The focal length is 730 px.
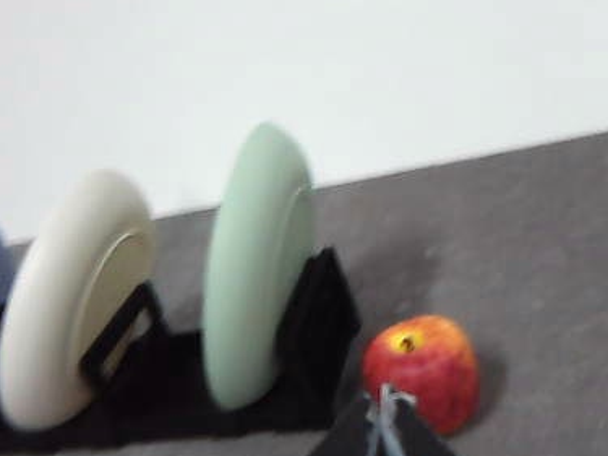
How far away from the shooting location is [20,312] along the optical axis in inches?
18.12

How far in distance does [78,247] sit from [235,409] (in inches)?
5.79

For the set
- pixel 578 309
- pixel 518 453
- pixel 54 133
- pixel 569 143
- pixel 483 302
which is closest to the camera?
pixel 518 453

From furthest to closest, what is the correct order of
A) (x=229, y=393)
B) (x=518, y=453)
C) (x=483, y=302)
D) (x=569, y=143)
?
(x=569, y=143), (x=483, y=302), (x=229, y=393), (x=518, y=453)

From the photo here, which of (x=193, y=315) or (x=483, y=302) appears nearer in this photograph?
(x=483, y=302)

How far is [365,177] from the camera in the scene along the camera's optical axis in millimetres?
823

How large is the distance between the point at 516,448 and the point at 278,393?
16.3 centimetres

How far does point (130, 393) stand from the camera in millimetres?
567

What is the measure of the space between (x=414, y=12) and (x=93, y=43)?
343 millimetres

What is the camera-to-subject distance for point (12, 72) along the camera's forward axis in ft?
2.82

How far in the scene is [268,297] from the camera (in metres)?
0.44

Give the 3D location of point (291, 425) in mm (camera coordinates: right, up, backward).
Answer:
(-9, -135, -496)

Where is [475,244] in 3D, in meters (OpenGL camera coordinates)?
(0.150, -0.014, -0.629)

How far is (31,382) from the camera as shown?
18.86 inches

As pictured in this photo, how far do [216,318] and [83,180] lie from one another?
15.2 cm

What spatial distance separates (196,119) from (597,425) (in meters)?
0.57

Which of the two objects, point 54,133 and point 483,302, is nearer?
point 483,302

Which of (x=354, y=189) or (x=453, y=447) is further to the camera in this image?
(x=354, y=189)

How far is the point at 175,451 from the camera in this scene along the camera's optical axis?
0.52 metres

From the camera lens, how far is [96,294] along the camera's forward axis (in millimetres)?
507

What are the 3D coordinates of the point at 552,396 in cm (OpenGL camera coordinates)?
(15.6, -10.7, -44.3)

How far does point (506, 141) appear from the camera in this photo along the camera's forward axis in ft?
2.51

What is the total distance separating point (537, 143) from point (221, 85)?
34.3cm
